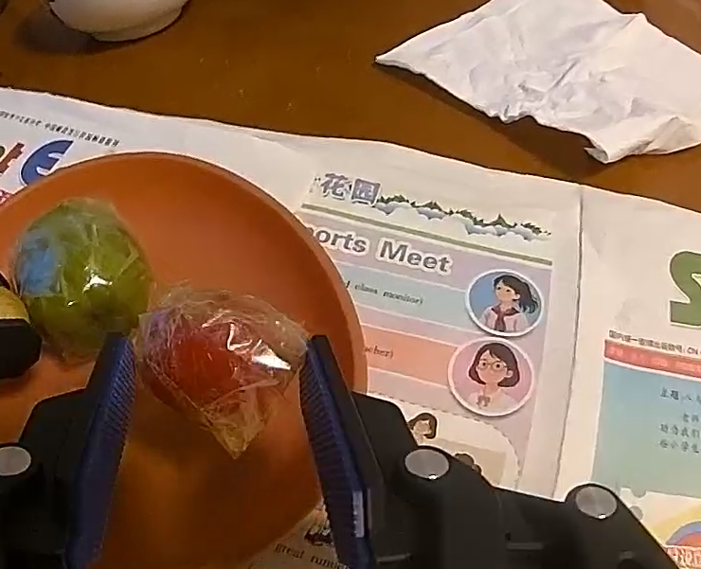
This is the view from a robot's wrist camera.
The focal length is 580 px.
Relative to the camera, the point at 371,25 sits at a depth of 31 cm.
The depth at the point at 350,151 is 24 cm.
As far as I can tell, the point at 2,102 is 26 cm from the camera.
The camera's distance to the point at 271,348 comes out to 12 cm.
